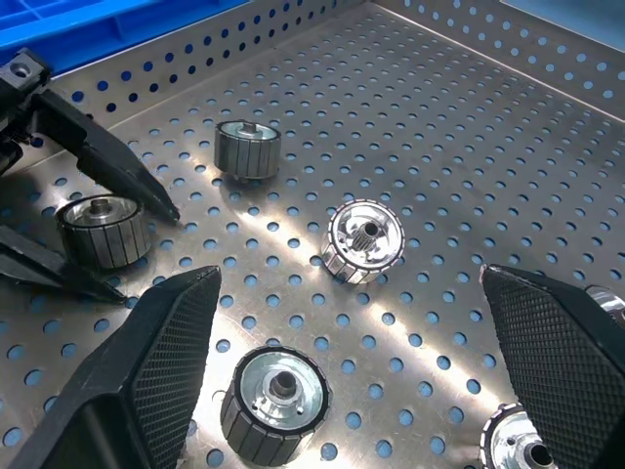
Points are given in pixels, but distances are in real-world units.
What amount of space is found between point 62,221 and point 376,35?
12.29 inches

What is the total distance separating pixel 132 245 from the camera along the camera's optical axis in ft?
0.589

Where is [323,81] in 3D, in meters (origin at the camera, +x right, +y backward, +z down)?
(0.013, -0.309, -0.122)

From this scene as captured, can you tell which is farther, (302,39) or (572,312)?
(302,39)

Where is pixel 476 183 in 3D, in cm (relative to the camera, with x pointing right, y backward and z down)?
(11.4, -26.0, -3.4)

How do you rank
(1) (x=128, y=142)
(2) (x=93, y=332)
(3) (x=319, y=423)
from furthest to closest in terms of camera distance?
(1) (x=128, y=142) > (2) (x=93, y=332) > (3) (x=319, y=423)

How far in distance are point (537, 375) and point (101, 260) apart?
171 mm

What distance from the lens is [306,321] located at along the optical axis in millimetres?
190

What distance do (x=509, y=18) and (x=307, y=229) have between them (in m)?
0.269

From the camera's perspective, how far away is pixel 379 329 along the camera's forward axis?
0.632ft

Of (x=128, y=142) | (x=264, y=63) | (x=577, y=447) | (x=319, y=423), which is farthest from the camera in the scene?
(x=264, y=63)

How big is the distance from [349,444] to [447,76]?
11.89 inches

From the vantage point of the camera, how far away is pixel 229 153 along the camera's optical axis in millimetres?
214

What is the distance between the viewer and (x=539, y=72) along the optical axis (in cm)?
33.5

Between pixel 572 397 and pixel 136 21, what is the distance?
0.917 feet

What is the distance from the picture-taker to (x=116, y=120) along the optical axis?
0.251m

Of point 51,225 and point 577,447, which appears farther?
point 51,225

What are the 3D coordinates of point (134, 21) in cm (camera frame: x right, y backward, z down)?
(-10.7, -23.6, -13.1)

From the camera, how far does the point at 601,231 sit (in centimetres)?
24.8

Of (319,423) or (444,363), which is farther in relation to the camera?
(444,363)

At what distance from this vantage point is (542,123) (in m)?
0.308

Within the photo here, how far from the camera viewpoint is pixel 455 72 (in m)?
0.338

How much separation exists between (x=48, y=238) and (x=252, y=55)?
211 millimetres
